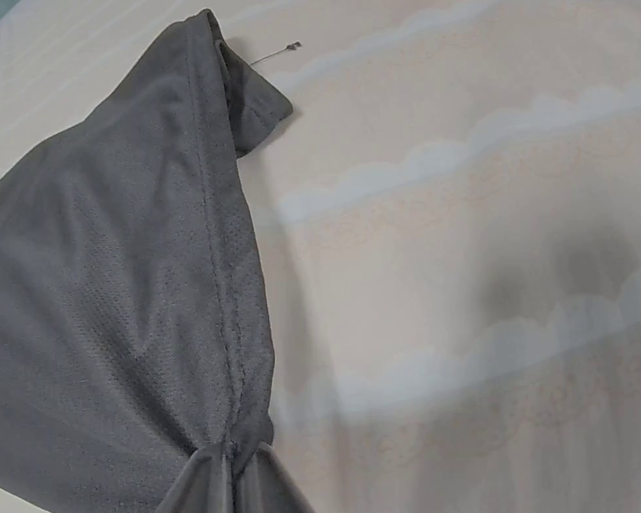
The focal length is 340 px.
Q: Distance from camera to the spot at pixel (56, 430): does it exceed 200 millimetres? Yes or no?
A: No
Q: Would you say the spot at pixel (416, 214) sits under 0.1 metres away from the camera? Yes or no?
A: No
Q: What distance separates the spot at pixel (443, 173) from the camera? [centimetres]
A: Close to 13.0 centimetres.
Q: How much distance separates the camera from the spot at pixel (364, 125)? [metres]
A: Estimated at 0.147 metres.
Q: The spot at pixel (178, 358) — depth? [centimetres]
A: 10.7 centimetres from the camera.
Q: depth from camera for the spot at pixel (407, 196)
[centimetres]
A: Close to 13.0 centimetres.
